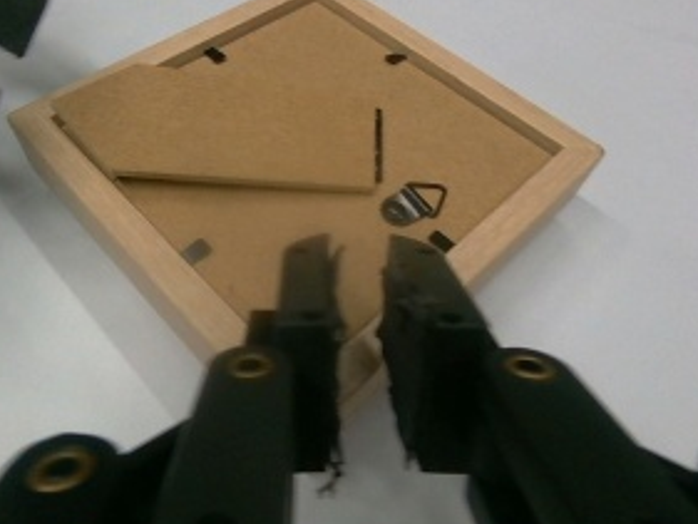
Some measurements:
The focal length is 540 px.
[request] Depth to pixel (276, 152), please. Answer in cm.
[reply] around 14.3 centimeters
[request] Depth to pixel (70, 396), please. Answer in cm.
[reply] around 13.2 centimeters
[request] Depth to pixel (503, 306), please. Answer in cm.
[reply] around 16.2 centimeters
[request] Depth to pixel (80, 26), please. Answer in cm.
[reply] around 21.3 centimeters
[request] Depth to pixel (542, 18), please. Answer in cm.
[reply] around 24.8 centimeters
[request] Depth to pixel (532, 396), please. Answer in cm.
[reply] around 6.6 centimeters
